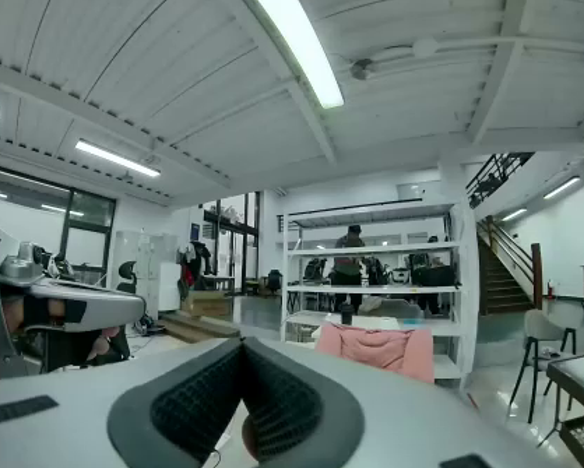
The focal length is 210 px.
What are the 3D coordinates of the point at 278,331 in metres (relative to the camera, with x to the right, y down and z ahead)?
(-0.176, 1.611, 3.312)

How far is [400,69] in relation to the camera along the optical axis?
1.641 meters

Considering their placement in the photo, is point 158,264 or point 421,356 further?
point 158,264

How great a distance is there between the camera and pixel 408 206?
218.7 centimetres

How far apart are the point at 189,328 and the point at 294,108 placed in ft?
12.388

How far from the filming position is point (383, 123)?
2473 millimetres

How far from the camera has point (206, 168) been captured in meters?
3.282

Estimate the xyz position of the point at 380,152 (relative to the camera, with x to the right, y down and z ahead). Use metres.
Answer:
(1.298, -1.142, 2.924)

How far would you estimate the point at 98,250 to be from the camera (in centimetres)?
314.7

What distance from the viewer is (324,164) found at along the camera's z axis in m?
3.244

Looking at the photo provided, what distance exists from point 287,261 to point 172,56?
2.456 metres

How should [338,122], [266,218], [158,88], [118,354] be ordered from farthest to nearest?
[266,218] > [338,122] > [158,88] > [118,354]

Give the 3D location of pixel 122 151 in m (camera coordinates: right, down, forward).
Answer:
(-2.576, -1.324, 2.488)

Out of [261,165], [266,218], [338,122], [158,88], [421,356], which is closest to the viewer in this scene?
[421,356]

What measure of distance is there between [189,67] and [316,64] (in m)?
1.137

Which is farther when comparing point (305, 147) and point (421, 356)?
point (305, 147)

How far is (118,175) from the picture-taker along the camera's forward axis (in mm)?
3200

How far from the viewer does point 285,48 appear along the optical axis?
4.509ft

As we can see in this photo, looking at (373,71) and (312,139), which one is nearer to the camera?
(373,71)

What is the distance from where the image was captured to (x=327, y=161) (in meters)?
3.224

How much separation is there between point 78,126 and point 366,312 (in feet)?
15.024

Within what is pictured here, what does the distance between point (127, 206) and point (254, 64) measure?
392.7 centimetres

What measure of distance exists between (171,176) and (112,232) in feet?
5.707
